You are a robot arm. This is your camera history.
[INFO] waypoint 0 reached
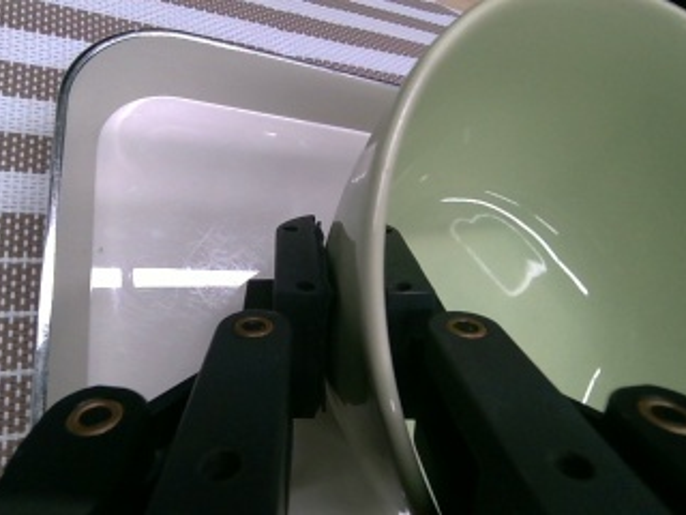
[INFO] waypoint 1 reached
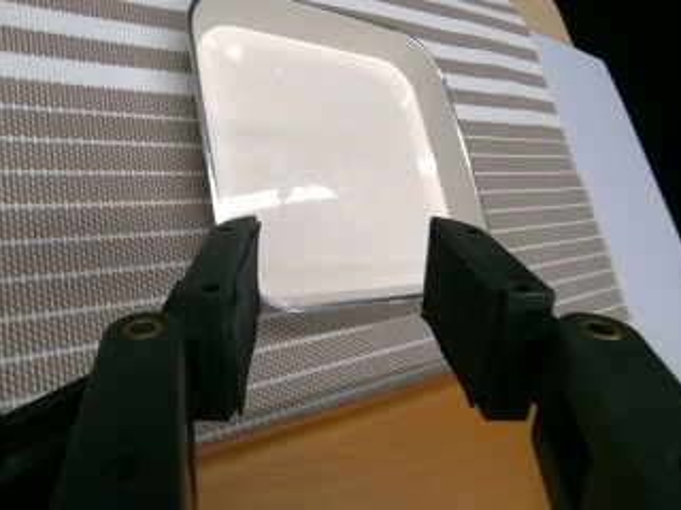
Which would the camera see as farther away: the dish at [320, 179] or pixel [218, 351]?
dish at [320, 179]
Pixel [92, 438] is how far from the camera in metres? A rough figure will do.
0.05
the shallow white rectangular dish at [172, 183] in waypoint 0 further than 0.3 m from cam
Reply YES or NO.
NO
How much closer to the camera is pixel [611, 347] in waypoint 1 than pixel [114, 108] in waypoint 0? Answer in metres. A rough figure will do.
0.05
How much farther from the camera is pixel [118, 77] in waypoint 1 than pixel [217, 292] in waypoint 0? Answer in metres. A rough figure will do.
0.06
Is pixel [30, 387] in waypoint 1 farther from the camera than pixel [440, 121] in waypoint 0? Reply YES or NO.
YES
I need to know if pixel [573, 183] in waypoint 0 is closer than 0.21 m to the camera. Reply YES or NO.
YES
